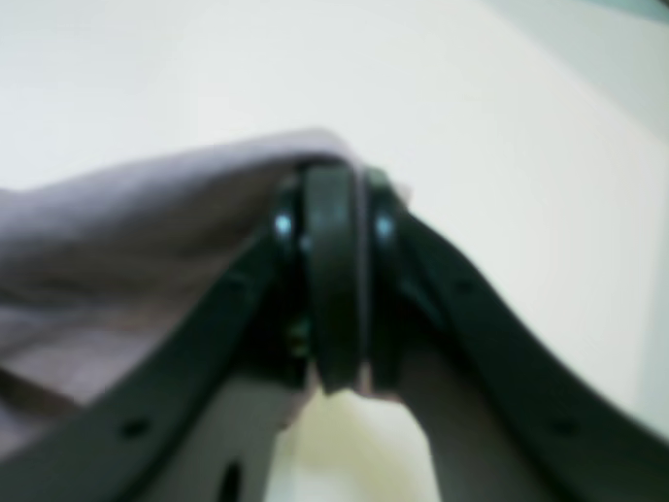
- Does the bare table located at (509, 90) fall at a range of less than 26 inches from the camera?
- Yes
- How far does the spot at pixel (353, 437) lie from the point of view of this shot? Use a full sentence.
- From the lens, the spot at pixel (353, 437) is about 9.2 inches away.
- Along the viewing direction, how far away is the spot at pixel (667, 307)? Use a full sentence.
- In this image, the depth of the spot at pixel (667, 307) is roughly 12.6 inches.
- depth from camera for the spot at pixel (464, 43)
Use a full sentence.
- The spot at pixel (464, 43) is at a depth of 12.7 inches.
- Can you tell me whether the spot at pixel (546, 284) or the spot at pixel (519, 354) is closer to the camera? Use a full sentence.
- Comparing the spot at pixel (546, 284) and the spot at pixel (519, 354), the smaller distance from the camera belongs to the spot at pixel (519, 354).
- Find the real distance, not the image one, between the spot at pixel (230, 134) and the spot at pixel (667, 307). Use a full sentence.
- The distance of the spot at pixel (230, 134) from the spot at pixel (667, 307) is about 10.9 inches.
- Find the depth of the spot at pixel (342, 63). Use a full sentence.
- From where the picture was taken, the spot at pixel (342, 63) is about 11.3 inches away.
